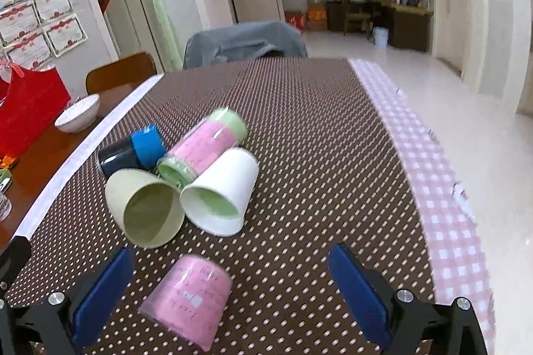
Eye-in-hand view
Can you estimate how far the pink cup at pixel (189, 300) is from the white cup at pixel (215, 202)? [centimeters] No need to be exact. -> 14
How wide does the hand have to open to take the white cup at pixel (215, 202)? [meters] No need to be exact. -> 0.06
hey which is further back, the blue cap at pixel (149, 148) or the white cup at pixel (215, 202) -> blue cap
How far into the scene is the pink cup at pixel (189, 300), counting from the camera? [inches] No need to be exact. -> 7
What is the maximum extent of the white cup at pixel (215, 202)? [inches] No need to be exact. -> 4
